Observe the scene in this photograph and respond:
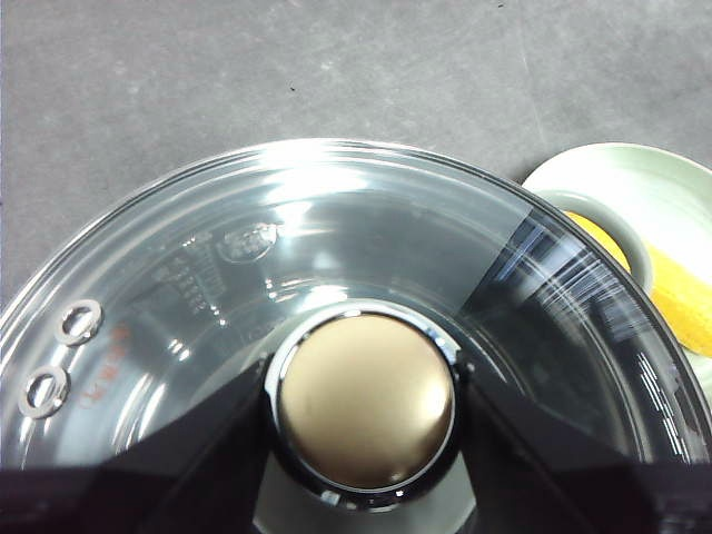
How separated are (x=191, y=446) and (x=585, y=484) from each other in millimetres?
62

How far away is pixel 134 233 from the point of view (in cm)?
19.6

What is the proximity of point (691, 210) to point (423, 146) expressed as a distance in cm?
20.8

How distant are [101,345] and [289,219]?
0.085 metres

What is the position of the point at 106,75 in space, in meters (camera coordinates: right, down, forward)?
(-0.211, -0.158, 0.416)

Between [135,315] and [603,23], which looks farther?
[603,23]

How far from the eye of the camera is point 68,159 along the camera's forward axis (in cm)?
37.6

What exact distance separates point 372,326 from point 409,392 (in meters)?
0.017

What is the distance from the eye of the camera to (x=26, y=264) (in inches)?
13.24

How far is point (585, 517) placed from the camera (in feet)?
0.234

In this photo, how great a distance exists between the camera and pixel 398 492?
101 millimetres

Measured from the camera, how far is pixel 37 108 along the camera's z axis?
0.397 m

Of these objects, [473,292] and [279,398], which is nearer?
[279,398]

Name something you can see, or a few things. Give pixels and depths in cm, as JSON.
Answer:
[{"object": "knob", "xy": [367, 402], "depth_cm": 10.6}]

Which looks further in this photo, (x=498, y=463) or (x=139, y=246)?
(x=139, y=246)

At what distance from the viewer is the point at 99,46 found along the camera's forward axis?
1.413ft

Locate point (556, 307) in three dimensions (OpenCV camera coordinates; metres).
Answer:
(0.074, 0.015, 0.195)

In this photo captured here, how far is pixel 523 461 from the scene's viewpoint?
0.090 m
